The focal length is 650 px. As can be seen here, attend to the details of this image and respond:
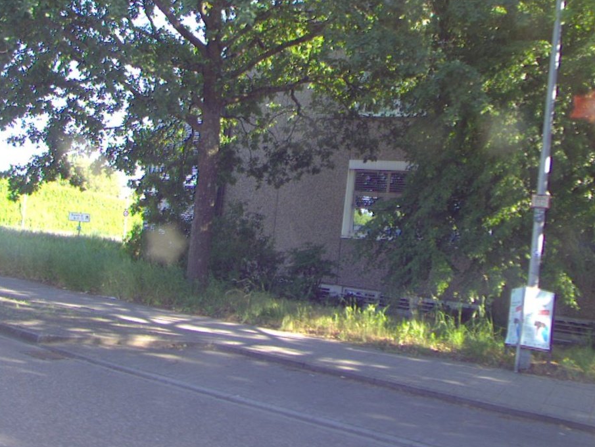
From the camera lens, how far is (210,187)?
1400 centimetres

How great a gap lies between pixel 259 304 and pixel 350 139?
8668 millimetres

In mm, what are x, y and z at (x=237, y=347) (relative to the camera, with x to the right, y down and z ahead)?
(-869, 1721, 9254)

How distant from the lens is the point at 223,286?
13958mm

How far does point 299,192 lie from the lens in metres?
21.9

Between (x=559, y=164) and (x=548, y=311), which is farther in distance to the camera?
(x=559, y=164)

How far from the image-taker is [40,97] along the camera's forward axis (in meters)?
15.9

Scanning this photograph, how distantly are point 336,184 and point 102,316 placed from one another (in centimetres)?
1203

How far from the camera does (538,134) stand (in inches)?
454

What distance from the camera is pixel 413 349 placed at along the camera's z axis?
10617 millimetres

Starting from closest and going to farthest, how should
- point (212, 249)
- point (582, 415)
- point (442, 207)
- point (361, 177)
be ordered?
point (582, 415)
point (442, 207)
point (212, 249)
point (361, 177)

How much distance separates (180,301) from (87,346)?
4.50 meters

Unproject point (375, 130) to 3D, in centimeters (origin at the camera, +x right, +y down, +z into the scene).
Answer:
(243, -282, 2088)

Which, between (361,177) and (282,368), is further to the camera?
(361,177)

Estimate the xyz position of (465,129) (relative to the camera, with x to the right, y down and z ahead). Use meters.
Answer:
(3.03, -1.64, 12.24)

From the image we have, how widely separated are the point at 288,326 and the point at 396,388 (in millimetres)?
3454

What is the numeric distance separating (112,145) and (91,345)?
9.39 meters

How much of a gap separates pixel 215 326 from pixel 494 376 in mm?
4513

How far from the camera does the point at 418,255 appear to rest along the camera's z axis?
12.6 m

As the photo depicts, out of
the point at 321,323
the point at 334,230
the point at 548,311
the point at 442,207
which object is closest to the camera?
the point at 548,311

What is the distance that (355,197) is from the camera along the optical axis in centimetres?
2118

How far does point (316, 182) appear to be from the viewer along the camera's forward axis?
21.6 metres

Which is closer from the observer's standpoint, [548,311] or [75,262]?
[548,311]
